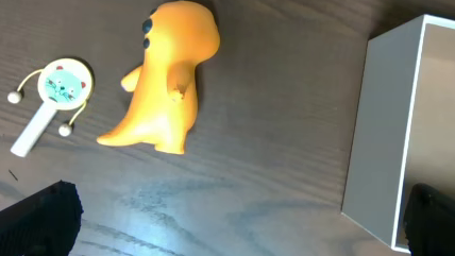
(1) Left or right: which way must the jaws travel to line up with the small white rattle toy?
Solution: Left.
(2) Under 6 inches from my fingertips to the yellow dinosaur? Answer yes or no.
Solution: No.
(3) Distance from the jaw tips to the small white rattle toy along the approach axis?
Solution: 8.6 inches.
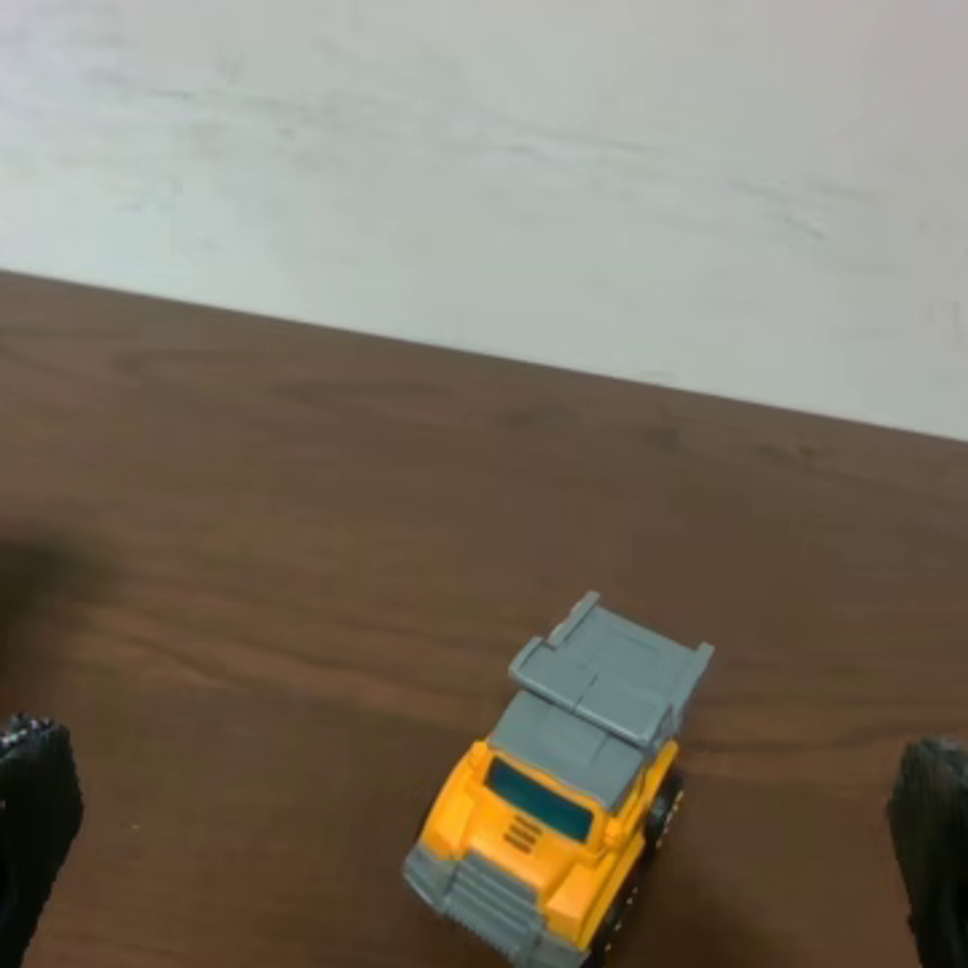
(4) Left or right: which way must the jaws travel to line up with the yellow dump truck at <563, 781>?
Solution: Right.
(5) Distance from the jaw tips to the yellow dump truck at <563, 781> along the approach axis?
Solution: 4.2 inches.
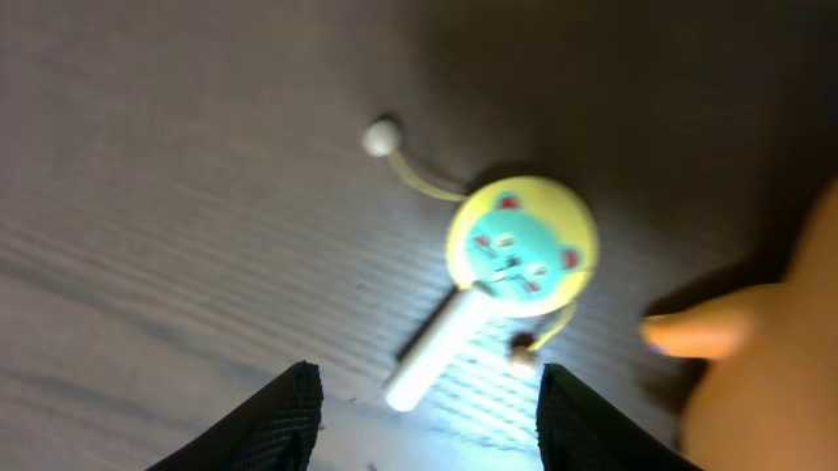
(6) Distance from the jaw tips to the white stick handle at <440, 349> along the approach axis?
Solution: 2.2 inches.
